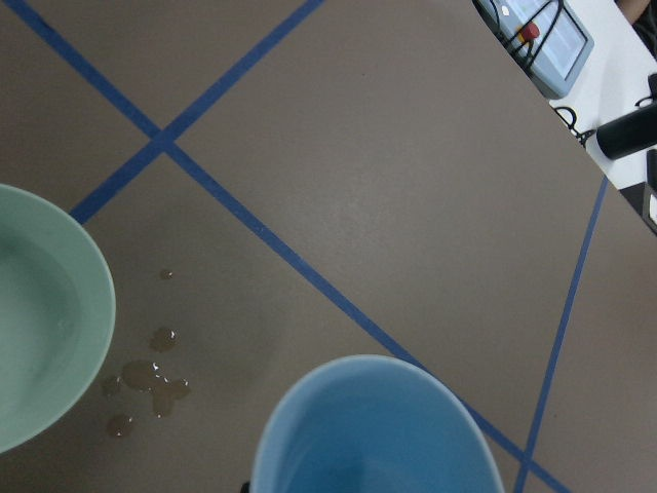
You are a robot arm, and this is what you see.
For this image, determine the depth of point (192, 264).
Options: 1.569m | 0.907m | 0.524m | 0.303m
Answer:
0.303m
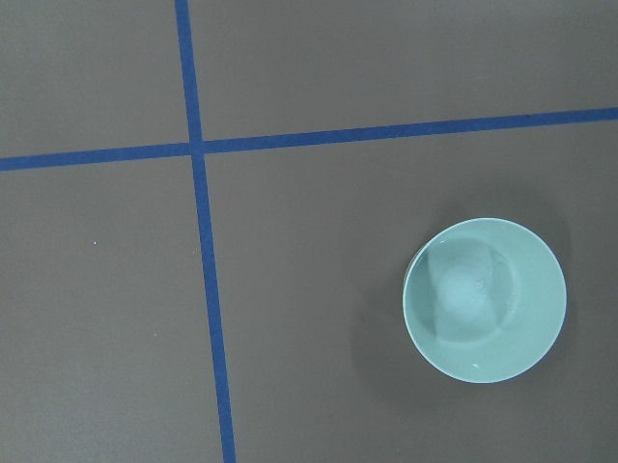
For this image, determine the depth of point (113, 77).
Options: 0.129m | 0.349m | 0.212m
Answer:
0.349m
